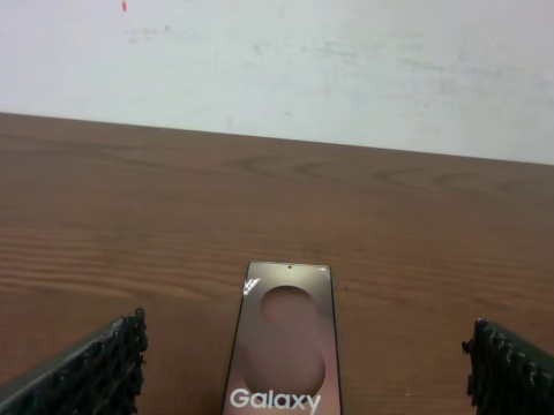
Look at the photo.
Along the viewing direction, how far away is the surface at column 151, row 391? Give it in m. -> 0.251 metres
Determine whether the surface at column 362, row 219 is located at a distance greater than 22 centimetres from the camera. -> yes
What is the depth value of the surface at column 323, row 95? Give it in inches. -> 22.9 inches
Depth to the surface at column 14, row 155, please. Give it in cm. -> 49.6 centimetres
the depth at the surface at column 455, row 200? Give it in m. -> 0.498 metres
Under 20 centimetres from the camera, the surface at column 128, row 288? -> no
